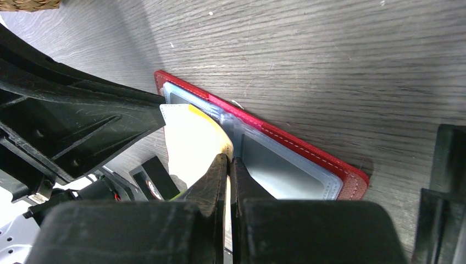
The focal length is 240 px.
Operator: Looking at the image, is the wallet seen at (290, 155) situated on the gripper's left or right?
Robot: right
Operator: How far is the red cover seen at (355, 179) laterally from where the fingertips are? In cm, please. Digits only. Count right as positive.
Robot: 5.8
